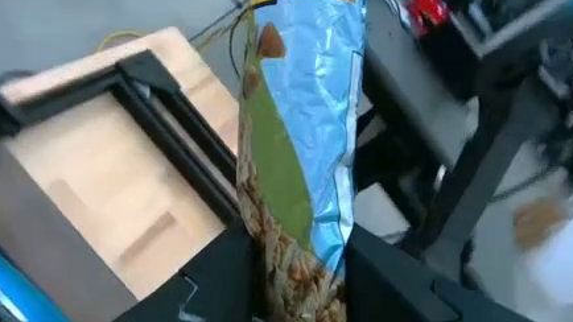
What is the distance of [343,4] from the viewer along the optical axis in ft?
0.296

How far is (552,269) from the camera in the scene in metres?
3.729

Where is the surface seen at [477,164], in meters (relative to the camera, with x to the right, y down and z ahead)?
(0.203, 0.004, 0.473)

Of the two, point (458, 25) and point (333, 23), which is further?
point (458, 25)

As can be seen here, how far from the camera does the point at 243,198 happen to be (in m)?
0.095

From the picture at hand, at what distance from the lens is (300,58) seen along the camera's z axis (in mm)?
88

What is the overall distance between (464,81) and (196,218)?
0.721m

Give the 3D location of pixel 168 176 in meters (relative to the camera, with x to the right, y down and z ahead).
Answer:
(-0.129, 0.017, 0.459)

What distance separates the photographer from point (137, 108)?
45.7 cm

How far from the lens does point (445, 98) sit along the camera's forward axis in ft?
2.971

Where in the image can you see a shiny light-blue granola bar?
(305,133)

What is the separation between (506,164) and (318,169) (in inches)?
17.95

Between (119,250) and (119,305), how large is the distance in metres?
0.050

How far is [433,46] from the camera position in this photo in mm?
937

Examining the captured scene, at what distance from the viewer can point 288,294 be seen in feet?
0.291

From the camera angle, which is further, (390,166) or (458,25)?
(458,25)

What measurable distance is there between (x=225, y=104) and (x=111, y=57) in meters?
0.169

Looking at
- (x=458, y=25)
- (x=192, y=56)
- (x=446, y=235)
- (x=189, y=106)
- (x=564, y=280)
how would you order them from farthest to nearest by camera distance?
(x=564, y=280) > (x=458, y=25) > (x=192, y=56) > (x=189, y=106) > (x=446, y=235)
